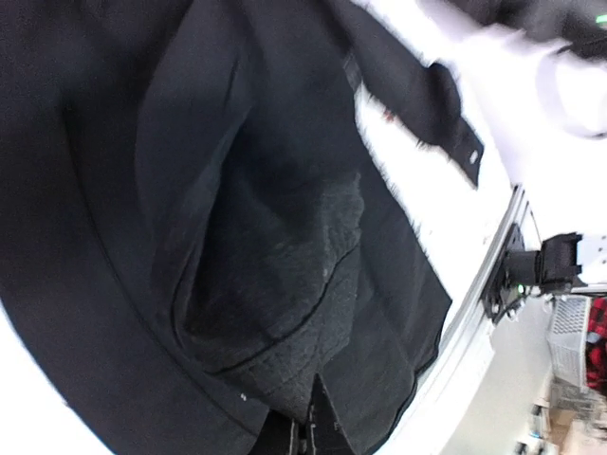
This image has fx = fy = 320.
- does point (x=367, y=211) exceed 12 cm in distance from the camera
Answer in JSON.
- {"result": true}
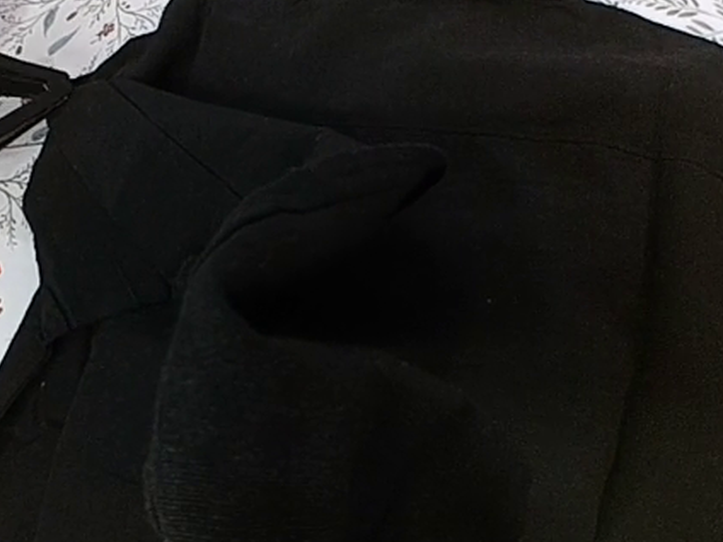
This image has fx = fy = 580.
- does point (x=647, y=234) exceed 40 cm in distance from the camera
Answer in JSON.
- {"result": false}
